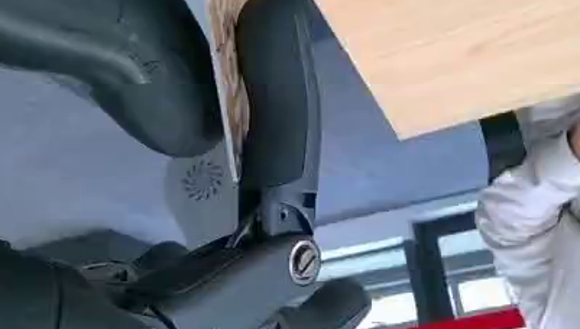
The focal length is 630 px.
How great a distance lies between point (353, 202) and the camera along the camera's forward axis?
3.124 metres

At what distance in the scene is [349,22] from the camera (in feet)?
1.440

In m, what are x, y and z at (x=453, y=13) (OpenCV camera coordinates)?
(0.116, -0.107, 0.447)

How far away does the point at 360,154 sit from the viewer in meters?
2.539

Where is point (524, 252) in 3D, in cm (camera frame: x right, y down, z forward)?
(35.9, 13.5, 99.0)

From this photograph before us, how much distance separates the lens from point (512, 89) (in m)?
0.572

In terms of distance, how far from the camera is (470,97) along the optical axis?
57.6 centimetres

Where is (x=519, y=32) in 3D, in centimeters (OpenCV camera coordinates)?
(17.5, -10.1, 48.3)

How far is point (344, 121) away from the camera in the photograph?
2231 millimetres

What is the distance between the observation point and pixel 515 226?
0.974 m

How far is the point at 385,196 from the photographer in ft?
10.097

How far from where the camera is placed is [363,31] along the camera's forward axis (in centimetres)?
45.2
